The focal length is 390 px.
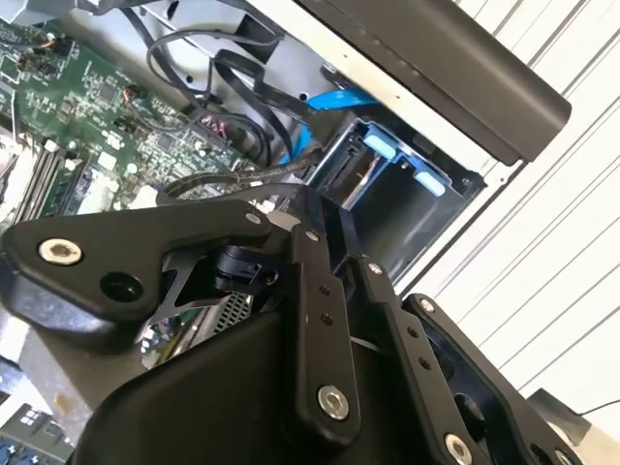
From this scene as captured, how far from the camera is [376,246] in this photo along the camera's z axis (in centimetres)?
26.2

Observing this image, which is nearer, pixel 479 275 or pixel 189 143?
pixel 189 143

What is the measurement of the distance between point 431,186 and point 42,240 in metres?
0.16

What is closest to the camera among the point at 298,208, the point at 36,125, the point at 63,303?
the point at 63,303

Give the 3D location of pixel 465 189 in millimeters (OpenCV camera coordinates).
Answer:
(78, -21, 191)

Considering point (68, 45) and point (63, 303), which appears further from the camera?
point (68, 45)

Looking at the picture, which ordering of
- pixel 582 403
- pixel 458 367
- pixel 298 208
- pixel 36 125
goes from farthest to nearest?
pixel 582 403 > pixel 36 125 > pixel 298 208 > pixel 458 367

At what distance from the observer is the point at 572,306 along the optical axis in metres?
0.38

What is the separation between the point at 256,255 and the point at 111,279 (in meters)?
0.04

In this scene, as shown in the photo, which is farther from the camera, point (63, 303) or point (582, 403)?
point (582, 403)

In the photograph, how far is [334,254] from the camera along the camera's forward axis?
0.14m

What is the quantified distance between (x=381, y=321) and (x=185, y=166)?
28.0 centimetres

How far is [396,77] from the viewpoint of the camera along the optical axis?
0.16 metres

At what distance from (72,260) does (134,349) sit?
20 millimetres

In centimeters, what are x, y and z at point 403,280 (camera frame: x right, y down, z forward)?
(5.0, 2.6, 20.1)

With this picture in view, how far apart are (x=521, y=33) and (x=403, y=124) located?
186 mm

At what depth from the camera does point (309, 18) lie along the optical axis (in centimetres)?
15.6

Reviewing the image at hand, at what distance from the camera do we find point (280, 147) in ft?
1.09

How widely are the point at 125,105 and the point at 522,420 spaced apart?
0.34m

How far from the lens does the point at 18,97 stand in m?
0.32

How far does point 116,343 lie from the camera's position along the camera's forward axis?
6.7cm

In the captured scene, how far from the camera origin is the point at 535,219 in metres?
0.34

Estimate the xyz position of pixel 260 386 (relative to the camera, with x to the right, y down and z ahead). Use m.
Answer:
(-0.009, 0.029, 0.070)
